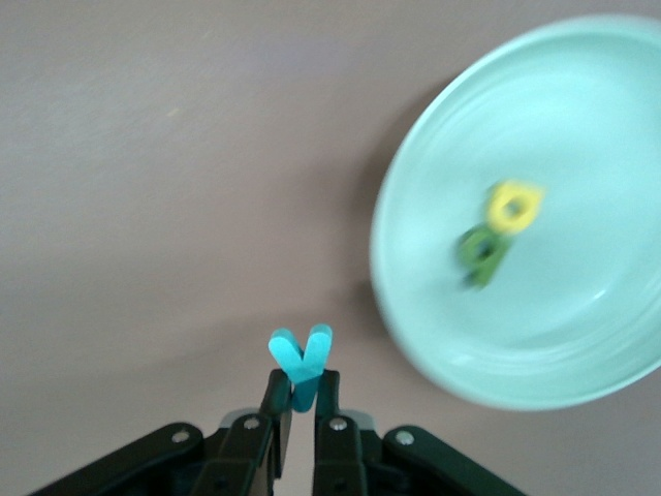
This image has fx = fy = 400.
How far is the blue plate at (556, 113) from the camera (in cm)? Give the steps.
True span ≈ 19.3 cm
Edges: (515, 38), (515, 408)
Span in the image = 408 − 38 = 370 px
Depth = focal length × true span ÷ span in the image = 400 × 19.3 ÷ 370 = 20.9 cm
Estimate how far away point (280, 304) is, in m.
0.230
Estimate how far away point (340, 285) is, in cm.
22.9
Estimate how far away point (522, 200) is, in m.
0.211
